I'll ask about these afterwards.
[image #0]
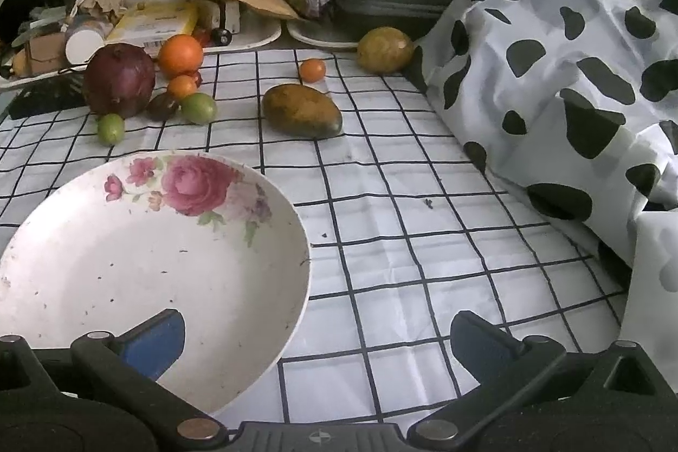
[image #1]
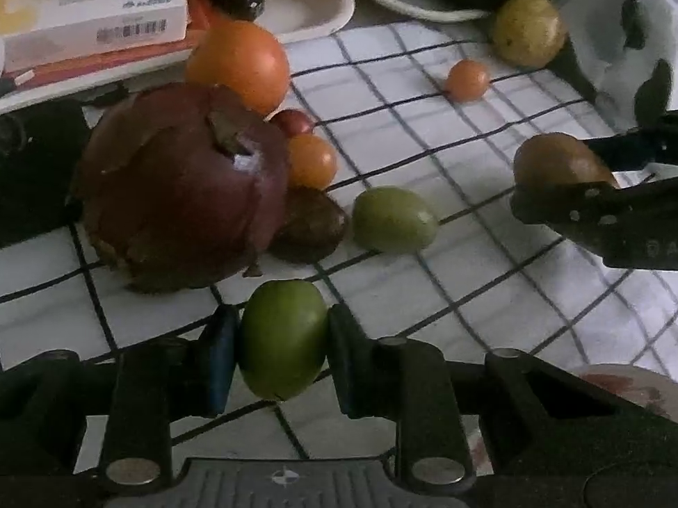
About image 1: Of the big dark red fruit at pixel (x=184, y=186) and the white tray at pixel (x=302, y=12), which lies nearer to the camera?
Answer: The big dark red fruit
